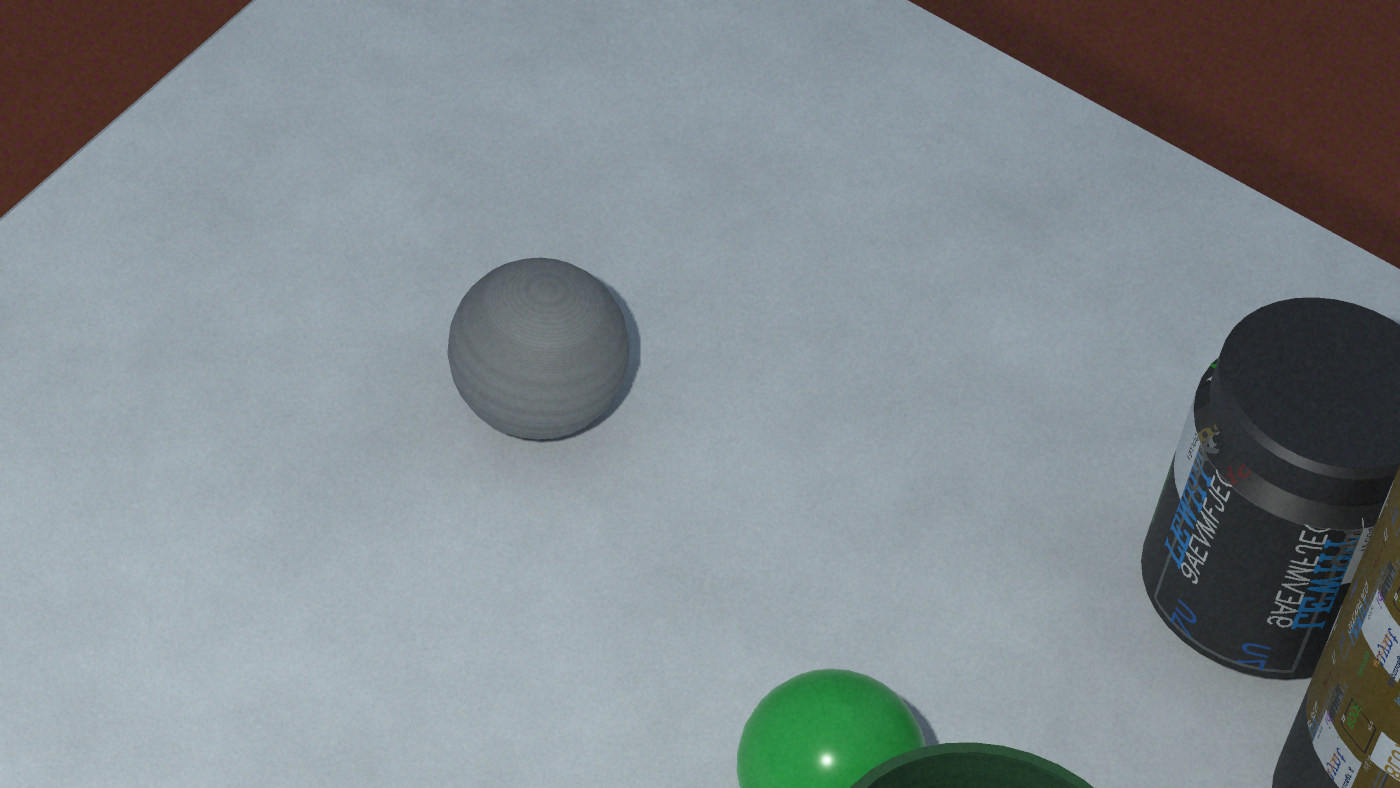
### What depth would a depth sensor at the camera report for the ball @ [538, 348] in centimetres? Reply in plain English.
Depth: 109.9 cm.

### Which object, point [907, 463] or point [1343, 229], has more distance to the camera? Reply in plain English.
Point [1343, 229], I'd say.

### From the camera, how far is the jar @ [1277, 485] in centimetres? Reply in plain English.
Depth: 105.3 cm.

### Which has more distance from the camera: point [871, 702] or point [922, 102]? Reply in plain English.
The farther one is point [922, 102].

### So how far is the ball @ [538, 348] from the jar @ [1277, 485] in centimetres? Reply in plain English.
Around 20.9 cm.

